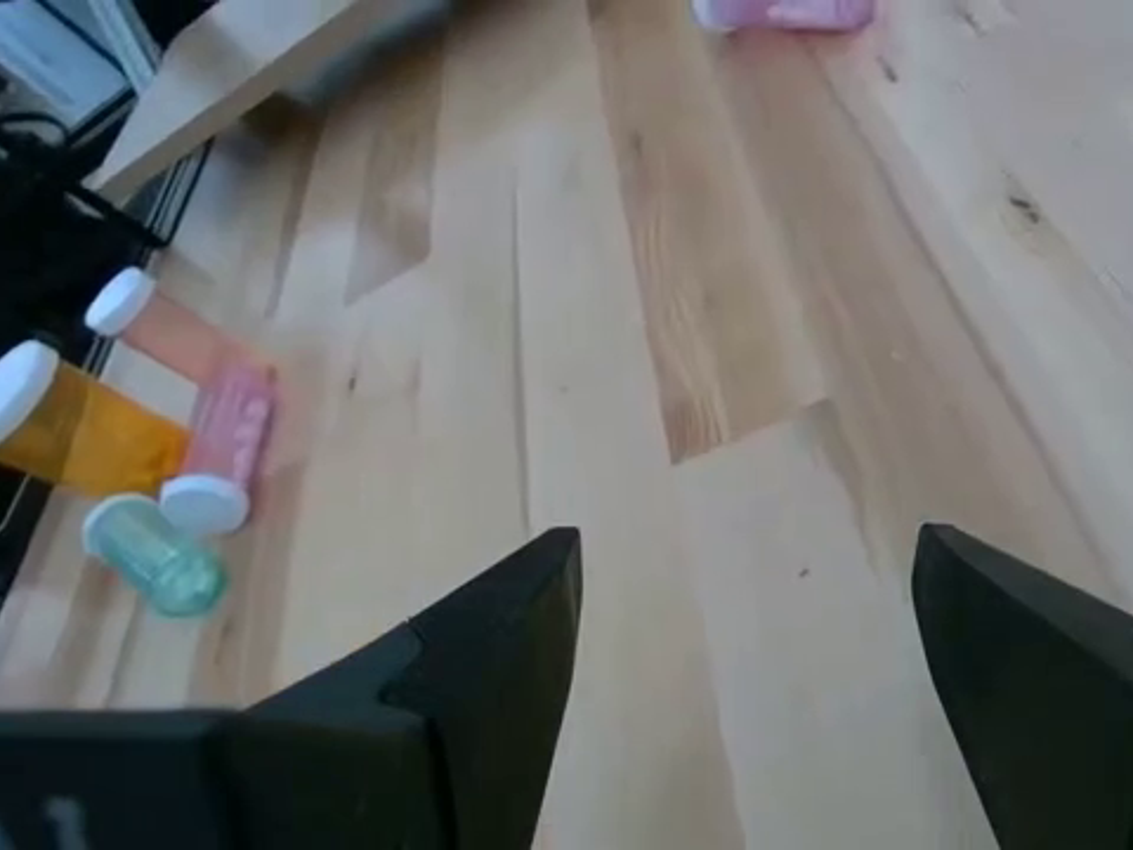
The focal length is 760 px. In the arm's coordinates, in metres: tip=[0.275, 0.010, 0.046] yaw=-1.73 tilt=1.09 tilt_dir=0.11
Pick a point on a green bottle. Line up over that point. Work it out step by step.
Green bottle: pixel (152, 563)
Where the gripper would land: (859, 678)
Error right in the picture ≈ -0.225 m
Error up in the picture ≈ 0.067 m
Picture right, in the arm's axes = (cos(yaw), sin(yaw)) = (cos(-1.73), sin(-1.73)) = (-0.159, -0.987)
Picture up, in the arm's axes = (-sin(yaw), cos(yaw)) = (0.987, -0.159)
Move = error right × picture right + error up × picture up = -0.225 × (-0.159, -0.987) + 0.067 × (0.987, -0.159) = (0.102, 0.211) m
New position = tip + move = (0.275, 0.010) + (0.102, 0.211) = (0.377, 0.221) m
Distance to move = √(0.102² + 0.211²) = 0.234 m
Lined up to begin with (within 0.02 m)? 0.234 ≥ 0.02, so no
